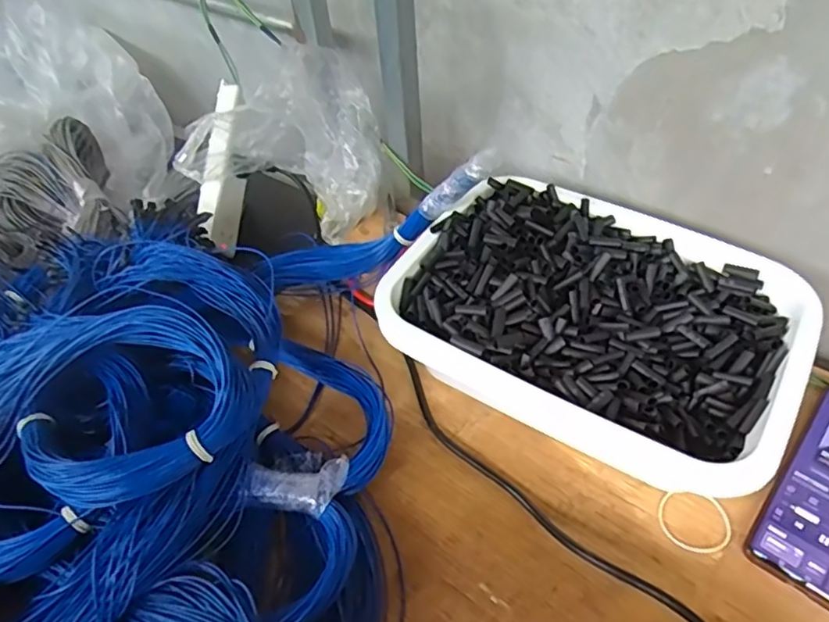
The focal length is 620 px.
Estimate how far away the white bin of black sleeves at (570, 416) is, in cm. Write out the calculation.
Endpoints: (379, 279), (791, 433)
Physical size ≈ 34.7 cm
Size in the image = √((791 - 379)² + (433 - 279)²) = 440 px
Depth = focal length · physical size / size in the image = 620 · 34.7 / 440 = 48.9 cm
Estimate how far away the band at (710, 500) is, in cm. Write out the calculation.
Endpoints: (658, 522), (731, 523)
Physical size ≈ 5.0 cm
Size in the image = √((731 - 658)² + (523 - 522)²) = 73 px
Depth = focal length · physical size / size in the image = 620 · 5.0 / 73 = 42.5 cm
